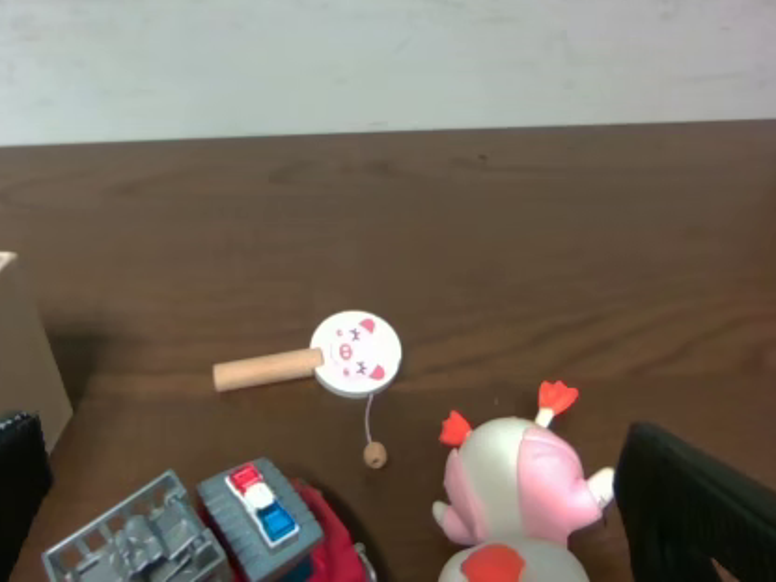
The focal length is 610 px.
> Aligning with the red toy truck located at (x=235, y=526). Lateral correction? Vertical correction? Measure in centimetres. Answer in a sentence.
Pointing the fingers straight at the red toy truck located at (x=235, y=526) calls for a shift of 2.7 centimeters to the left and 8.8 centimeters down.
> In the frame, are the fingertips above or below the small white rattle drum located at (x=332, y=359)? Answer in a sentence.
The fingertips appear below the small white rattle drum located at (x=332, y=359) in the frame.
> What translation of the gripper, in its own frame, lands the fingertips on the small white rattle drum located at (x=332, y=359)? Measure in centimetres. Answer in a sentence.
Using the gripper's own axes, the move from the fingertips to the small white rattle drum located at (x=332, y=359) is 0.4 centimeters to the right, 12.1 centimeters down and 20.0 centimeters forward.
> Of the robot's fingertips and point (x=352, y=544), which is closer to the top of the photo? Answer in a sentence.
The robot's fingertips are closer to the top edge than point (x=352, y=544).
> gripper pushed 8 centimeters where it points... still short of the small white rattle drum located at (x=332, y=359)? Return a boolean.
True
